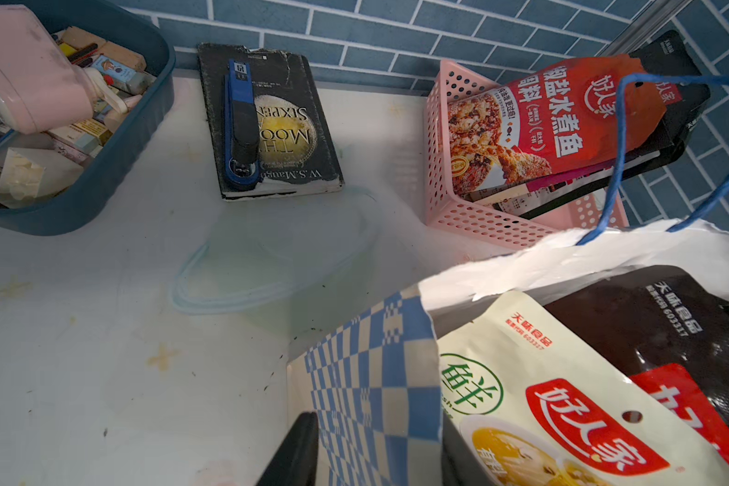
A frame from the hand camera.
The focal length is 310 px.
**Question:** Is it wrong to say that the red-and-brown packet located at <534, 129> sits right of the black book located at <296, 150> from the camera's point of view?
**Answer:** No

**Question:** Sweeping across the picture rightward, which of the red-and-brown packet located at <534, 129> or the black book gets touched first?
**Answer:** The black book

